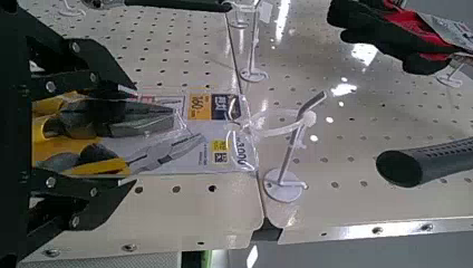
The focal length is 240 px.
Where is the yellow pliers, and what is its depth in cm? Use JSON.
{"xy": [99, 122], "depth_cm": 11.8}
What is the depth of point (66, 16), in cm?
39.1
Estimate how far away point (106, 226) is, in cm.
16.8
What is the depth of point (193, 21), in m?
0.435
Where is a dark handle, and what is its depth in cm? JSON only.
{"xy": [430, 161], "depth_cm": 11.5}
